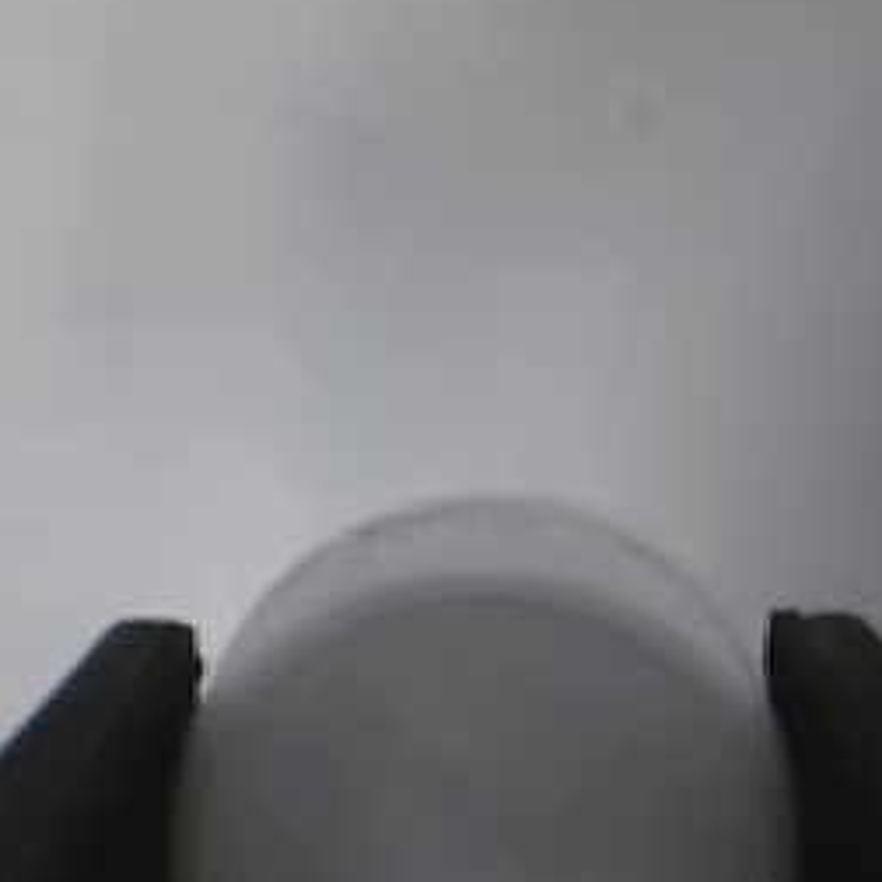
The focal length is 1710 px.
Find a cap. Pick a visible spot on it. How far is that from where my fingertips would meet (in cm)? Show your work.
Where the fingertips would meet: pixel (488, 748), depth ~ 12.1 cm
Cap: pixel (484, 831), depth ~ 10.1 cm
Forward = object depth - fingertip depth = 10.1 - 12.1 = -2.0 cm
Right of the fingertips ~ 0.0 cm
Down from the fingertips ~ 0.1 cm
Total distance = sqrt(forward**2 + right**2 + down**2) = sqrt((-2.0)**2 + 0.0**2 + 0.1**2) = 2.0 cm
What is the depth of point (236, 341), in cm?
22.0
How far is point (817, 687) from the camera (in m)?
0.104
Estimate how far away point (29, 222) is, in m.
0.218
